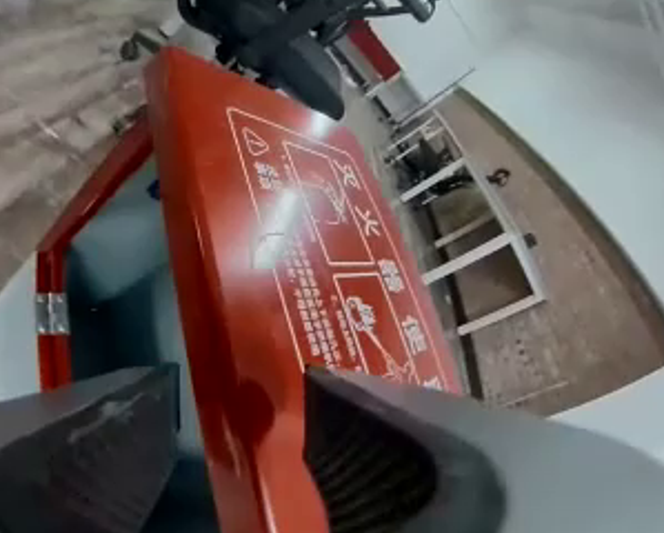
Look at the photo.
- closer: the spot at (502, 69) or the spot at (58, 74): the spot at (58, 74)
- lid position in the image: (285, 227)
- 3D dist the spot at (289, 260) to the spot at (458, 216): 4001 millimetres
